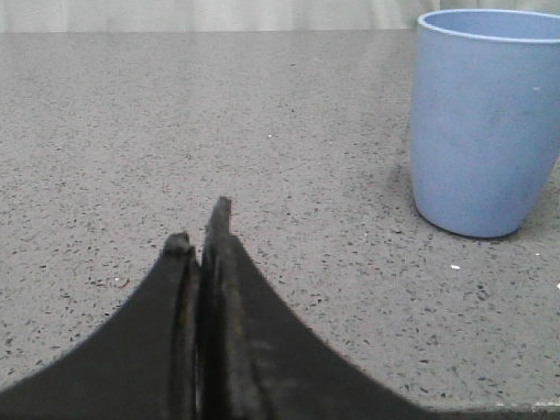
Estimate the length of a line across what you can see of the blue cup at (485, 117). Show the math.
Actual size ≈ 12.1 cm
Opposite edges: (485, 10), (485, 236)
Apparent size = 236 - 10 = 226 px
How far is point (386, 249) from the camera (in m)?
0.273
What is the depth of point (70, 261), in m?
0.266
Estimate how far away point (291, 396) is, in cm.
6.2
